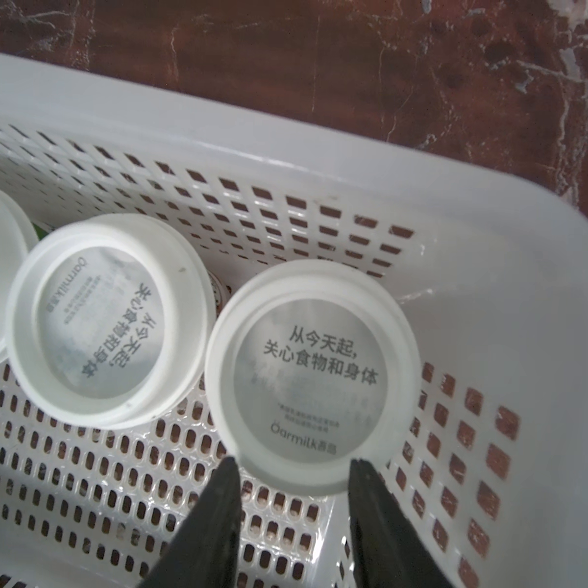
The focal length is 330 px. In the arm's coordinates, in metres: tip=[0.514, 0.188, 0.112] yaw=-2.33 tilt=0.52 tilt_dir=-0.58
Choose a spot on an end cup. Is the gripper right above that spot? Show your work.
End cup: pixel (313, 379)
Going straight down, the gripper lands at: (294, 471)
Gap right in the image ≈ 0.005 m
Gap up in the image ≈ 0.024 m
Image right, in the arm's axes = (cos(yaw), sin(yaw)) = (cos(-2.33), sin(-2.33)) = (-0.688, -0.725)
Image up, in the arm's axes = (-sin(yaw), cos(yaw)) = (0.725, -0.688)
Move = gap right × image right + gap up × image up = 0.005 × (-0.688, -0.725) + 0.024 × (0.725, -0.688) = (0.014, -0.020) m
New position = tip + move = (0.514, 0.188) + (0.014, -0.020) = (0.528, 0.168) m
Length of the move = √(0.014² + (-0.020)²) = 0.024 m
Lined up (within 0.02 m)? 0.024 ≥ 0.02, so no
